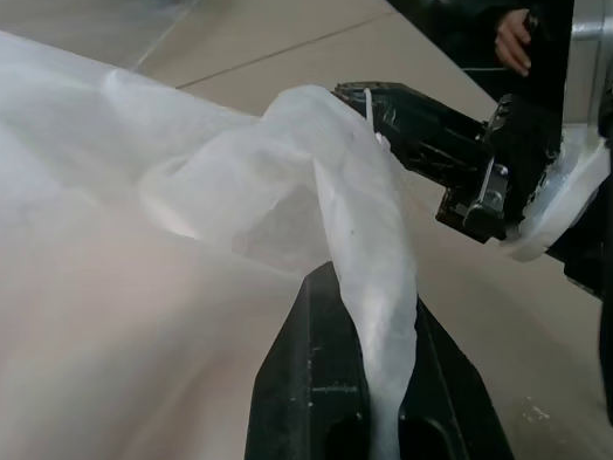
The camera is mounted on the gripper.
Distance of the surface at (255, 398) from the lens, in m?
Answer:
0.063
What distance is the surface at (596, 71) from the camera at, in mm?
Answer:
149
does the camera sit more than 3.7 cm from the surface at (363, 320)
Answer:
yes
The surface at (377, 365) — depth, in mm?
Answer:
61
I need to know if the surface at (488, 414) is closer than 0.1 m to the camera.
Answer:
yes
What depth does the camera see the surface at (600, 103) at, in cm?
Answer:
15.1
